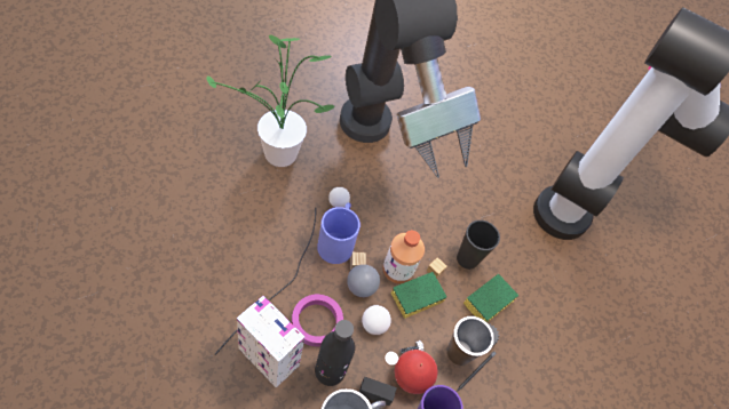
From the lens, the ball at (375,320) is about 1.2 m away.
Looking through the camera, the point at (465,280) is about 1.3 m away.
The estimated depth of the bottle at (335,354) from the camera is 1.0 m.
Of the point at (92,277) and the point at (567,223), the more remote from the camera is the point at (567,223).
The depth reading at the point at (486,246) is 1.3 m.
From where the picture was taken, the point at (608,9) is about 1.9 m away.
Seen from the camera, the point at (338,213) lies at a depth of 1.3 m.
